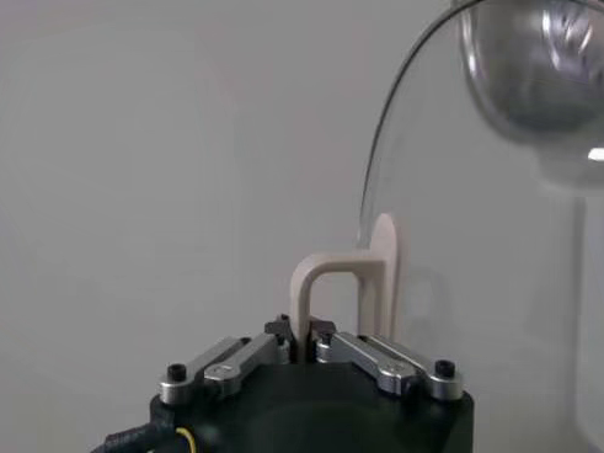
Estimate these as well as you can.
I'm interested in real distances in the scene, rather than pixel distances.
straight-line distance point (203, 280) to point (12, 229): 30.4 cm
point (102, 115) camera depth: 55.3 cm
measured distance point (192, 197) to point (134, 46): 21.8 cm
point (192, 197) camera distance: 57.3 cm
